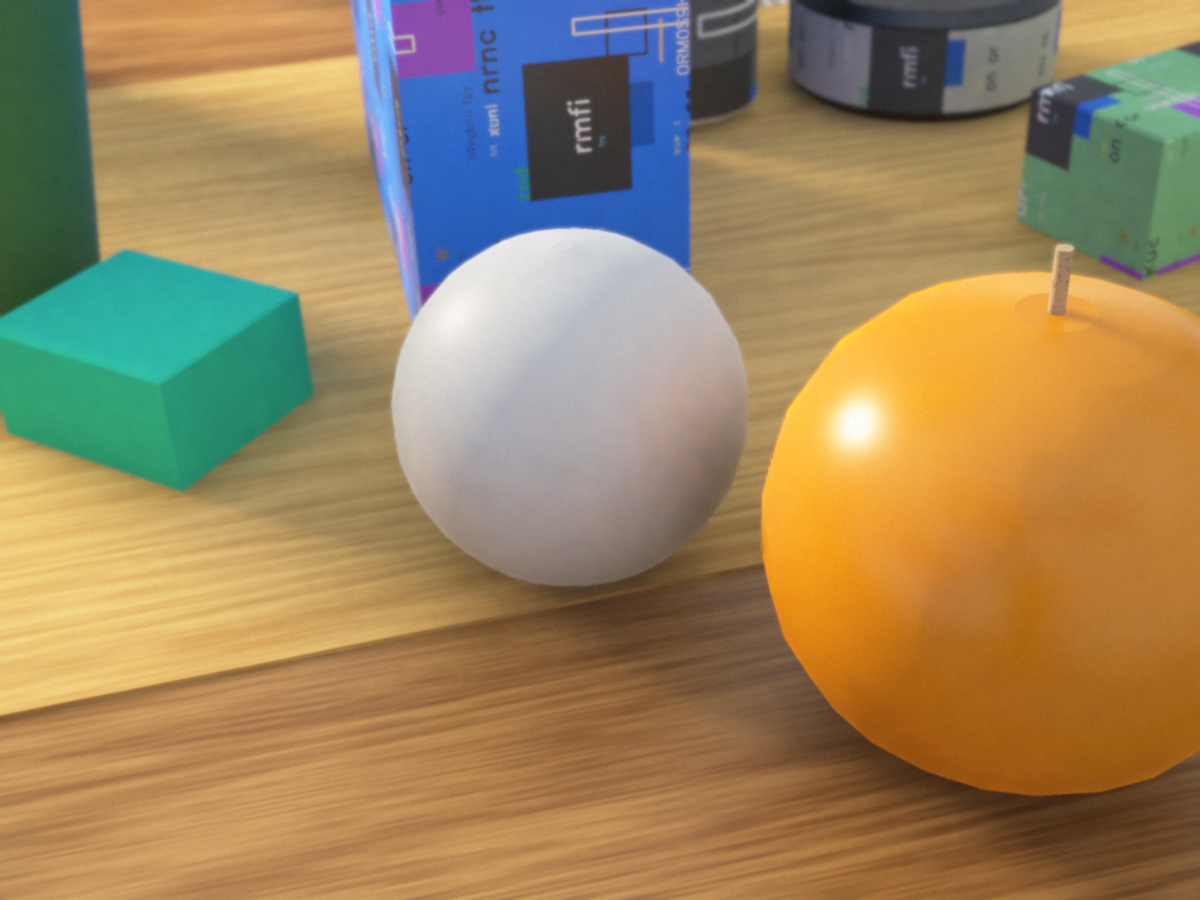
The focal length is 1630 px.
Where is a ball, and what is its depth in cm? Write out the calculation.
Pixel: (570, 407)
Edges: (391, 407), (748, 407)
Span in the image = 748 - 391 = 357 px
Real span ≈ 6.3 cm
Depth = focal length × real span / span in the image = 1630 × 6.3 / 357 = 28.8 cm
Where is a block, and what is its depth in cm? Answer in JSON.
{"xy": [153, 366], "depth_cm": 33.2}
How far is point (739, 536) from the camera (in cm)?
32.1
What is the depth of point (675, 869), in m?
0.25
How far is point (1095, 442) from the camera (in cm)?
21.8
